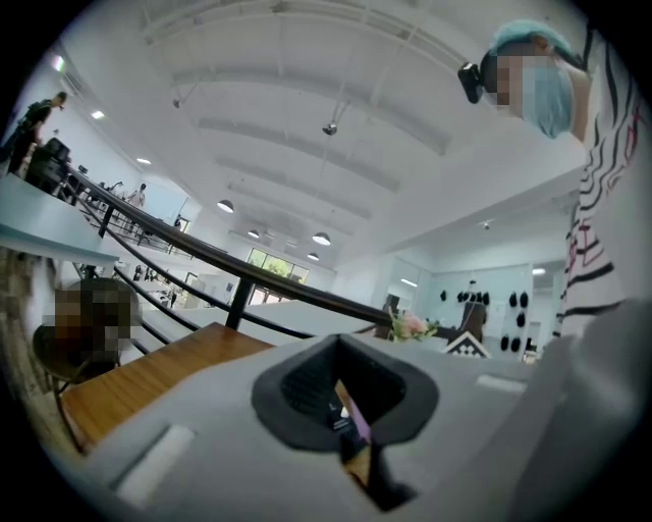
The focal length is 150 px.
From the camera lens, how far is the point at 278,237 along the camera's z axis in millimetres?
5881

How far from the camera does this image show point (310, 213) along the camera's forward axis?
539.8cm

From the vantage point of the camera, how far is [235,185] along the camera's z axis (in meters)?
4.803

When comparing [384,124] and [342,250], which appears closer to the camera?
[384,124]

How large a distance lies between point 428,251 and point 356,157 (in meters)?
3.544

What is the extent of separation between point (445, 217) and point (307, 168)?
11.557 ft

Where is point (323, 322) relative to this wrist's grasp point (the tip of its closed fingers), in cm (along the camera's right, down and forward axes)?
(-10.1, 84.9, 203.6)

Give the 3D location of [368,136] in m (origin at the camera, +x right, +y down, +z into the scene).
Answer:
(0.770, -2.507, 2.545)

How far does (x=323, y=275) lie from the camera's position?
5702 millimetres

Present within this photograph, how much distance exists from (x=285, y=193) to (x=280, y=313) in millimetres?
4195

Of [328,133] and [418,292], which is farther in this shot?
[418,292]

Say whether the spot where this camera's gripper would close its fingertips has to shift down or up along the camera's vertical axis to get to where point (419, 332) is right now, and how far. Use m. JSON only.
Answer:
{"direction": "down", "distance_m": 0.276}

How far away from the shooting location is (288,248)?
582.7cm

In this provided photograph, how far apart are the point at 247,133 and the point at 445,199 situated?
15.452 feet

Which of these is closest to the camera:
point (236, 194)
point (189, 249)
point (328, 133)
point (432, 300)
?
point (189, 249)

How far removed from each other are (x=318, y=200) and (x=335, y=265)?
2.540 meters

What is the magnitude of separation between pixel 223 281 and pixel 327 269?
402.2 centimetres

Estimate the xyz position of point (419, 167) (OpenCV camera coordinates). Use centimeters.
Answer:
(196.4, -205.2, 280.5)

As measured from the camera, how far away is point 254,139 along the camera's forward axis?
10.411 ft

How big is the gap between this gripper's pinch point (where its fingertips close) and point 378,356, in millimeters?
43

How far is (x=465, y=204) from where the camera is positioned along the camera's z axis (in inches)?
65.67

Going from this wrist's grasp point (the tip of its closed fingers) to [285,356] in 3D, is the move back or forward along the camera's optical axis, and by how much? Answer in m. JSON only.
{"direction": "back", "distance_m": 0.039}

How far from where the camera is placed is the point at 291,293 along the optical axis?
0.738 meters

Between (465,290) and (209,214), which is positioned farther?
(209,214)

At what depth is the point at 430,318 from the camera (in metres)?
4.023

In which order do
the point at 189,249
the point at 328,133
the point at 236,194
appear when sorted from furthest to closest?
1. the point at 236,194
2. the point at 328,133
3. the point at 189,249

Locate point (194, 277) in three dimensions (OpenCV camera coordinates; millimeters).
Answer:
(-4676, 587, 4280)
